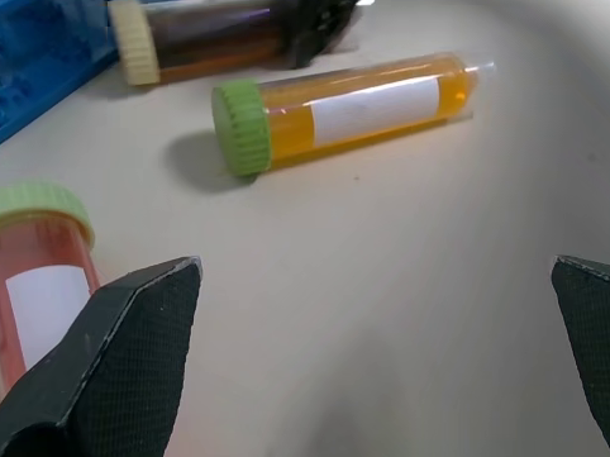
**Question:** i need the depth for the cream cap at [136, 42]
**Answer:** around 207 mm

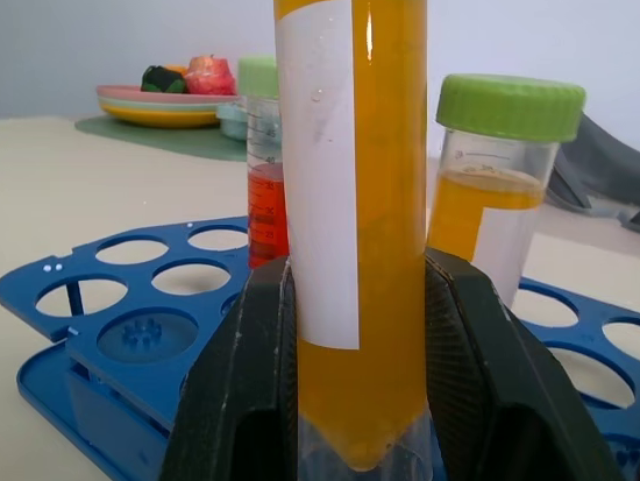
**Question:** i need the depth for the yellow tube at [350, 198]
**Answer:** around 76 mm

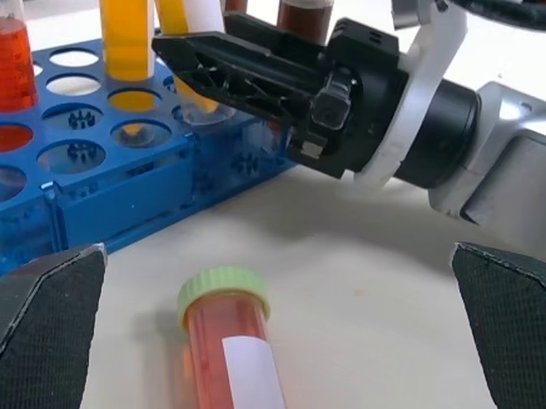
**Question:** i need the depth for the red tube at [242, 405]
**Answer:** around 151 mm

